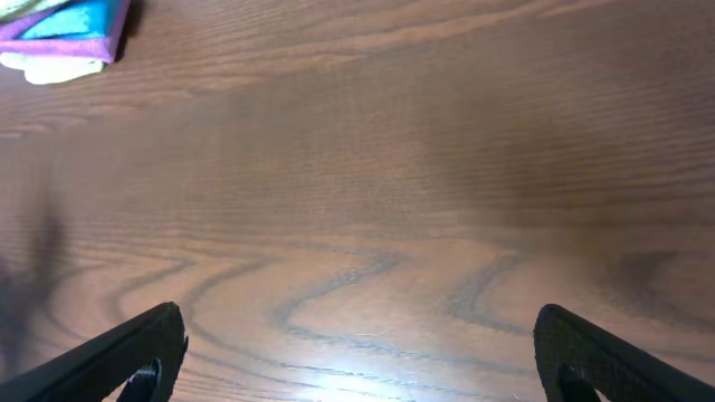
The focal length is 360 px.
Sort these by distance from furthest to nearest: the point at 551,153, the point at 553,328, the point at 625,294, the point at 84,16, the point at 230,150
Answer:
1. the point at 84,16
2. the point at 230,150
3. the point at 551,153
4. the point at 625,294
5. the point at 553,328

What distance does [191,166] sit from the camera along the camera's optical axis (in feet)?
1.183

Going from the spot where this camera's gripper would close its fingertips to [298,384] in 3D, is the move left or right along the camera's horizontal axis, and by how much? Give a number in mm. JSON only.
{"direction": "left", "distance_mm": 40}

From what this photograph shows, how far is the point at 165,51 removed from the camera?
1.410 feet

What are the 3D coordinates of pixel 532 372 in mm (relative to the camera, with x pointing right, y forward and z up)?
(105, 212, -102)

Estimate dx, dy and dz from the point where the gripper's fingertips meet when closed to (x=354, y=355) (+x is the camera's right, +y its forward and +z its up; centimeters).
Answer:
(0.1, 15.7, -7.4)

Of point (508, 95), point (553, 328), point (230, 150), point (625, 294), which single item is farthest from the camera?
point (230, 150)

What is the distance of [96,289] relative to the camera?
36.2cm

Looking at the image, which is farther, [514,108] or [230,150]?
[230,150]

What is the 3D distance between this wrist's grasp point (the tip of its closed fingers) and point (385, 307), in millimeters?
165

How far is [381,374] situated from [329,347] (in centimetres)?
4.2

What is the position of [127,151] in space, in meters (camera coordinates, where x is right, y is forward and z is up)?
(-0.254, 0.404, 0.054)

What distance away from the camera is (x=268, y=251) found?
30.1 cm

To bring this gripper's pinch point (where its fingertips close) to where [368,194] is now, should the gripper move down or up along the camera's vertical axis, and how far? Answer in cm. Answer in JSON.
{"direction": "up", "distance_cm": 3.8}

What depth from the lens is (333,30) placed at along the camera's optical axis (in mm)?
342

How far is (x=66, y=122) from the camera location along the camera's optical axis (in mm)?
466

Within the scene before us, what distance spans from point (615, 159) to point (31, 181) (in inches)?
24.42

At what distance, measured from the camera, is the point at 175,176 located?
365 mm

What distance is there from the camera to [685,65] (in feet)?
0.742

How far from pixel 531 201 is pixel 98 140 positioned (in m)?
0.469

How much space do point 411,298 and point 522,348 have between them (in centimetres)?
7.3

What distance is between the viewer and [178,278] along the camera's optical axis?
0.328 m

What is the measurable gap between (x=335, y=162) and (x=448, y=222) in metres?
0.105

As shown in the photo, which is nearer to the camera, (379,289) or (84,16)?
(379,289)

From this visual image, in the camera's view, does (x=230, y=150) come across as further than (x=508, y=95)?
Yes

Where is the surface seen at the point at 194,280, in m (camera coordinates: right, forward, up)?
(-0.141, 0.320, -0.072)

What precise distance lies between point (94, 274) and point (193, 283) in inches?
5.29
